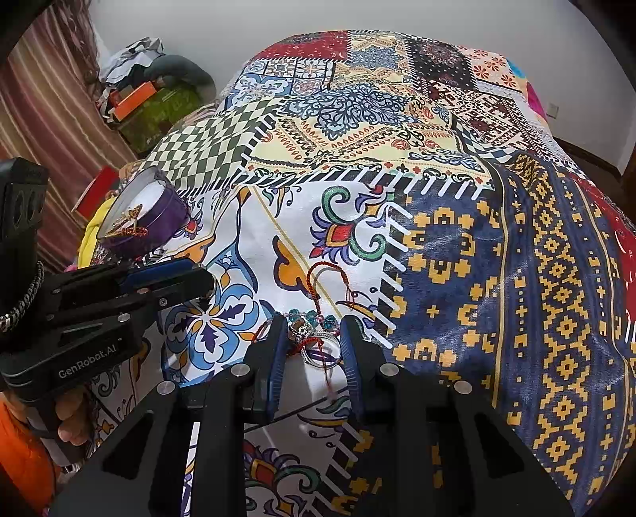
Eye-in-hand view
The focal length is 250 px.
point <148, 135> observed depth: 114.1 centimetres.
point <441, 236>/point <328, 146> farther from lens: Point <328, 146>.
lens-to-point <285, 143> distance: 17.3 centimetres.
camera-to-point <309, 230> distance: 13.9 centimetres.
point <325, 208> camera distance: 13.6 centimetres.
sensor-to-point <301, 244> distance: 14.0 centimetres.
